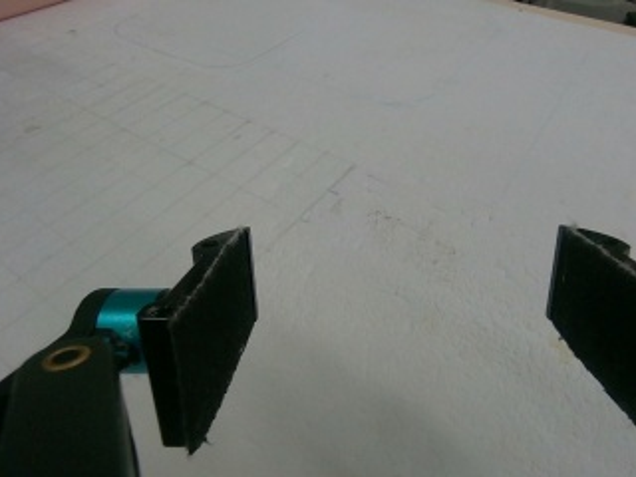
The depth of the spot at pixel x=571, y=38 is 13 inches.
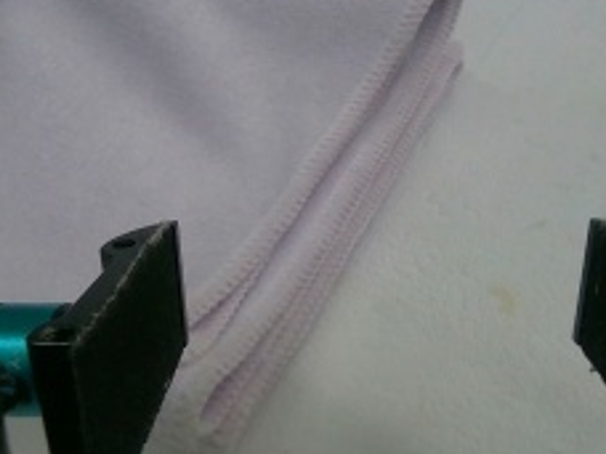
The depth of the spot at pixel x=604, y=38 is 10 inches.
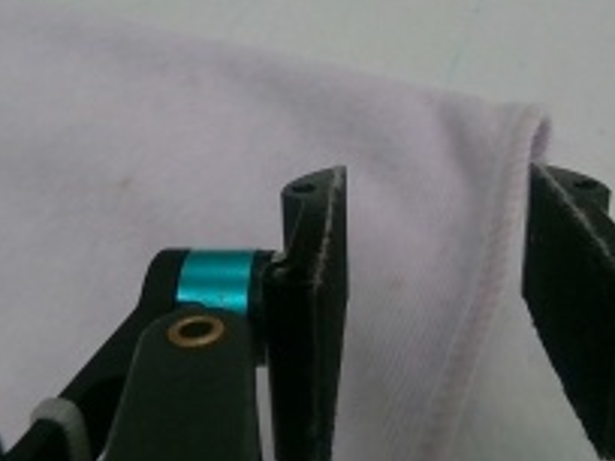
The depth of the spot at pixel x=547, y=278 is 4 inches.
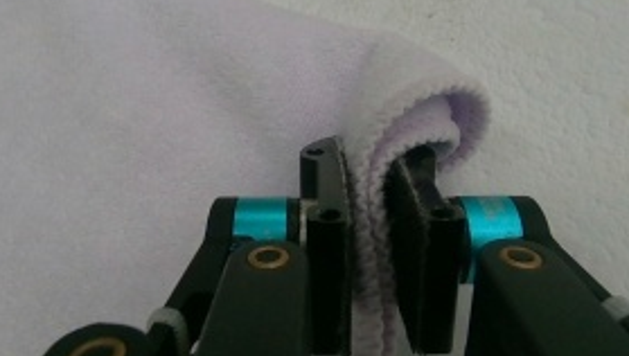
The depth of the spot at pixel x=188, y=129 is 5 inches.
